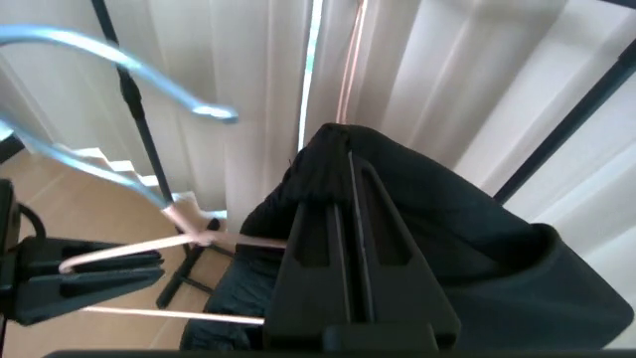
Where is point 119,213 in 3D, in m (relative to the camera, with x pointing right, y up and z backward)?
(-0.795, -0.136, -1.289)

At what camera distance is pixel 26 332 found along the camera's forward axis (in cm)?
103.4

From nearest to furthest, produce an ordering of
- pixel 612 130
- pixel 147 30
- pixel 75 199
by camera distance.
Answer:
1. pixel 612 130
2. pixel 147 30
3. pixel 75 199

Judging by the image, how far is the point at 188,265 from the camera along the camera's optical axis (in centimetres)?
121.8

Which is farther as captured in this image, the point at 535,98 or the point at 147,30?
the point at 147,30

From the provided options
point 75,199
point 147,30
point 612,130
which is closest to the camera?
point 612,130

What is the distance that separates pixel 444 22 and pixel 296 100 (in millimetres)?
355

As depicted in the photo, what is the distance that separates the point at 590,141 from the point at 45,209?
1.716 m

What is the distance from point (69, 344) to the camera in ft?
3.381

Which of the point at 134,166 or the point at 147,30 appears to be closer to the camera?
the point at 147,30

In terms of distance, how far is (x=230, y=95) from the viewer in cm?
80.4

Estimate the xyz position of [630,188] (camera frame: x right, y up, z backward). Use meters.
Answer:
(0.615, -0.017, -0.615)

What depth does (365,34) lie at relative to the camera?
0.604m

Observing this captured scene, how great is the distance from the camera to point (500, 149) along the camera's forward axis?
68.4cm

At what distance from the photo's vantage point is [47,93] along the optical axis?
904mm

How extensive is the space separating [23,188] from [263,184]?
1032 mm

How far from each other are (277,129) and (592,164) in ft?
2.278

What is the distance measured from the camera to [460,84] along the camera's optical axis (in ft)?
2.030

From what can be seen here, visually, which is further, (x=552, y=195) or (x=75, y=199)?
(x=75, y=199)

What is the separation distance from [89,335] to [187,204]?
0.547m

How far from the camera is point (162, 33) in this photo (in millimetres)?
702

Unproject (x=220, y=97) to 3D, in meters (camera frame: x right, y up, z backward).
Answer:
(-0.243, 0.209, -0.814)

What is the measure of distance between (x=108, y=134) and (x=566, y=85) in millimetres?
1176
